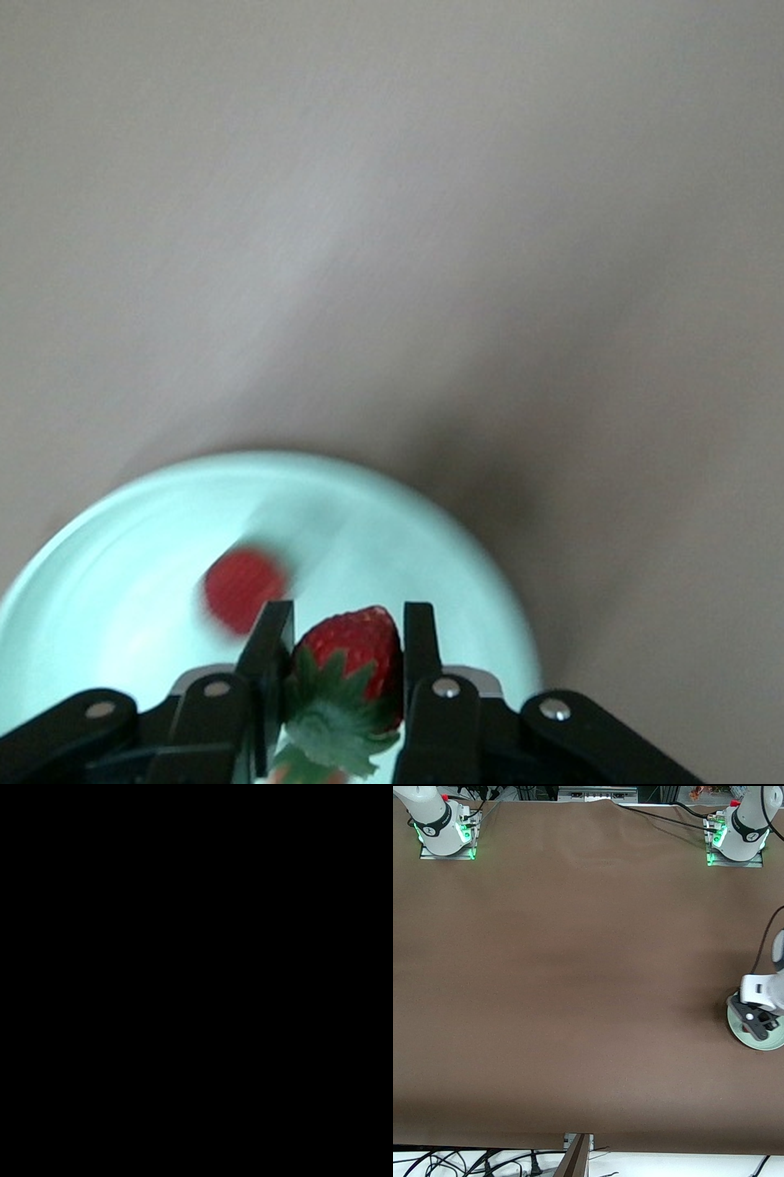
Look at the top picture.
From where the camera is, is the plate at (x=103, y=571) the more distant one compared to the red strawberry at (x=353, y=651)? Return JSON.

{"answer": true}

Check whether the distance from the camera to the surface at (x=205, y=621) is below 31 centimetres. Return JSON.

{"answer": true}

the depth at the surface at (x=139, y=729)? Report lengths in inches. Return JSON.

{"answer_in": 4.3}

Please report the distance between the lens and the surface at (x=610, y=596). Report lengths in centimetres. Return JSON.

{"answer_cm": 25.0}

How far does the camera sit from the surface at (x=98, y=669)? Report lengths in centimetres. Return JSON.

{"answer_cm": 23.7}

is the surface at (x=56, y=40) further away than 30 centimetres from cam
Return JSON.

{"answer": false}

